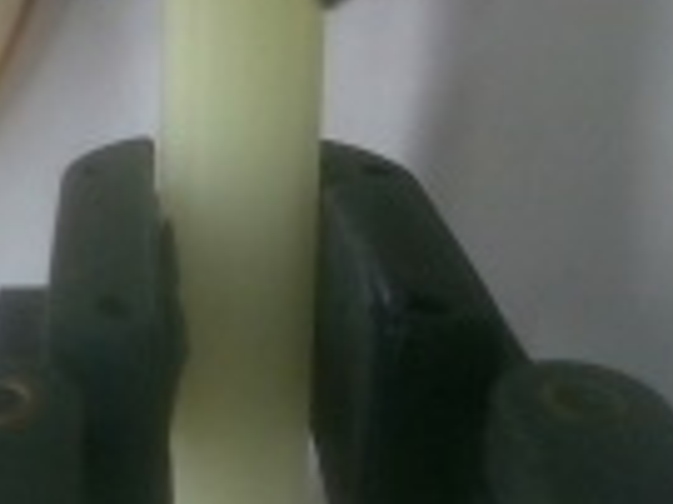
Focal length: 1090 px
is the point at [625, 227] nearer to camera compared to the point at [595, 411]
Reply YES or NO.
NO

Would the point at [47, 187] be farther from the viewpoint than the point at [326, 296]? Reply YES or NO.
YES

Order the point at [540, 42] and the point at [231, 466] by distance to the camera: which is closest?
The point at [231, 466]

